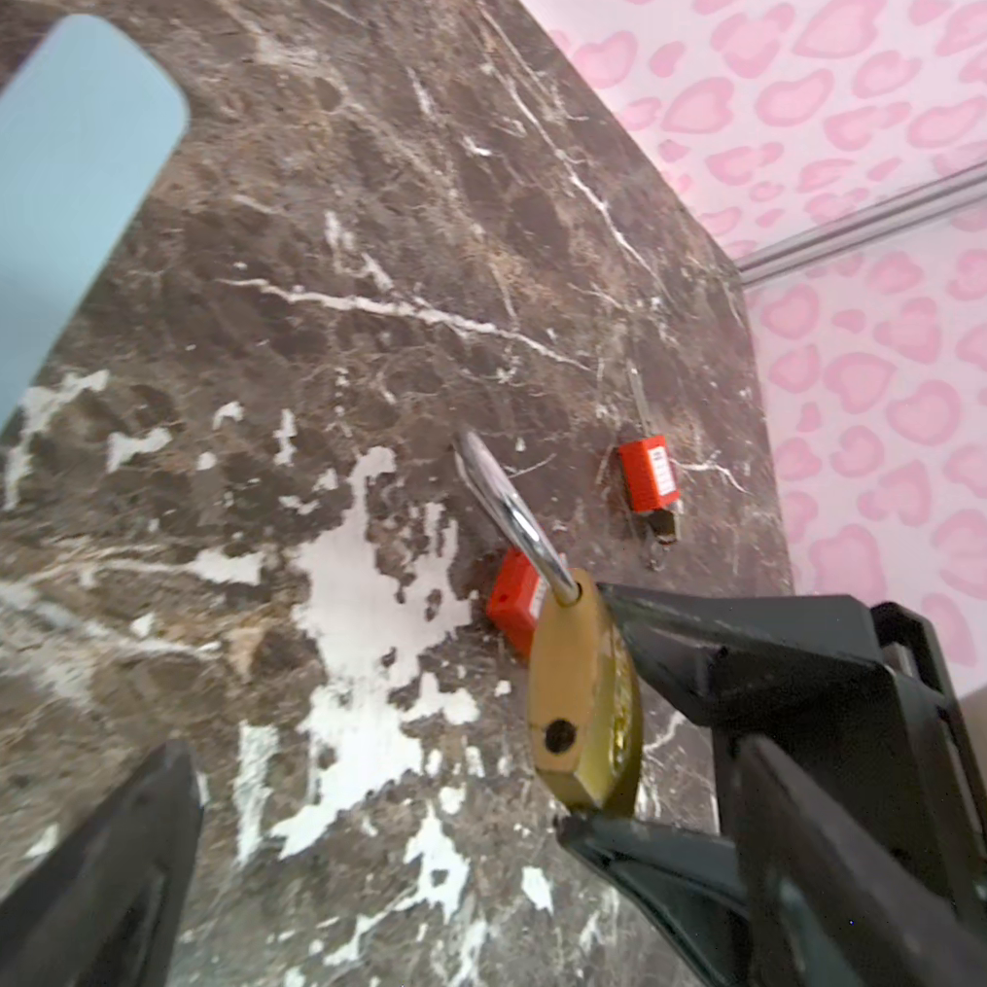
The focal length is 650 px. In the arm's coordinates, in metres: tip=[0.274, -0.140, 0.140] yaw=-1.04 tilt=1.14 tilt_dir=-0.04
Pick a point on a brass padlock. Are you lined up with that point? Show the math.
Brass padlock: at (584, 686)
Spot straight below the gripper: (64, 751)
Error right in the image: about 0.061 m
Error up in the image: about 0.013 m
Image right, in the arm's axes = (cos(yaw), sin(yaw)) = (cos(-1.04), sin(-1.04)) = (0.506, -0.862)
Image up, in the arm's axes = (-sin(yaw), cos(yaw)) = (0.862, 0.506)
Move = error right * image right + error up * image up = 0.061 * (0.506, -0.862) + 0.013 * (0.862, 0.506) = (0.042, -0.046) m
Target = tip + move = (0.274, -0.140) + (0.042, -0.046) = (0.316, -0.186) m
Length of the move = sqrt(0.042^2 + (-0.046)^2) = 0.062 m
Lined up (within 0.02 m)? 0.062 >= 0.02, so no
